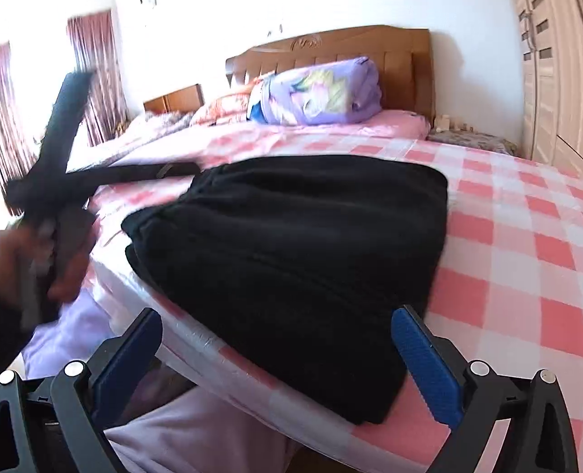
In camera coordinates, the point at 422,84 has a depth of 141.5 centimetres.
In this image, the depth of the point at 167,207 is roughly 26.8 centimetres.
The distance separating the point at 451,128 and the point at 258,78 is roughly 146.3 centimetres.
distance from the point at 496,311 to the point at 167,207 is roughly 32.8 centimetres
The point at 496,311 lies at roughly 18.3 centimetres from the camera.
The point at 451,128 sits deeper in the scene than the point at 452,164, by 105.6 centimetres.
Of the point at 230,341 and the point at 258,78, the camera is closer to the point at 230,341.
